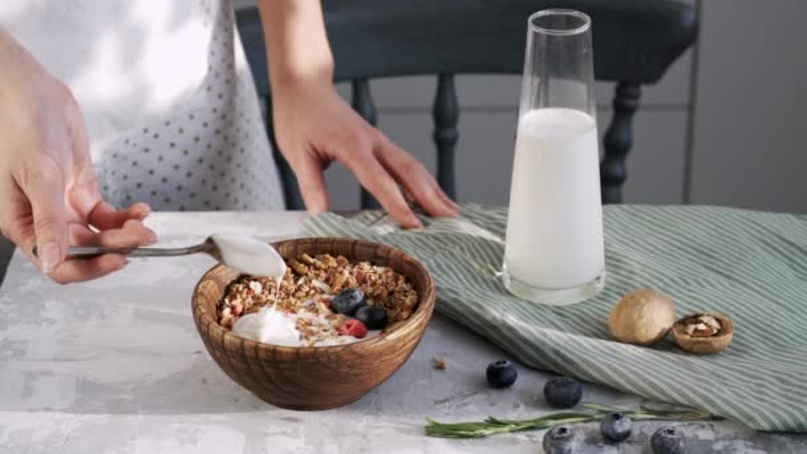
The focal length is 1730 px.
### What is the longest dimension of the green herb sprig? Reply in plain English.
Measured end to end, the green herb sprig is approximately 0.166 metres.

### Whats the length of the glass carafe of milk
Reply in plain English.
The maximum extent of the glass carafe of milk is roughly 0.182 metres.

### Please work out how wide the wooden bowl is. Reply in plain English.
The wooden bowl is approximately 0.124 metres in width.

### Find the real distance, not the image one, between the green herb sprig at x=551, y=420 and the metal spoon at x=142, y=251. Reply in plain English.
The green herb sprig at x=551, y=420 and the metal spoon at x=142, y=251 sit about 0.270 metres from each other.

### Can you tell how far the metal spoon at x=142, y=251 is from the camera? Reply in plain English.
The distance between the lens and the metal spoon at x=142, y=251 is 1.057 metres.

### I'm about to grab the walnut in shell at x=641, y=317. How wide is it? Reply in plain English.
The real width of the walnut in shell at x=641, y=317 is roughly 0.032 metres.

### How far does the camera sit from the walnut in shell at x=641, y=317? Reply in plain English.
The walnut in shell at x=641, y=317 appears at a camera distance of 1.047 metres.

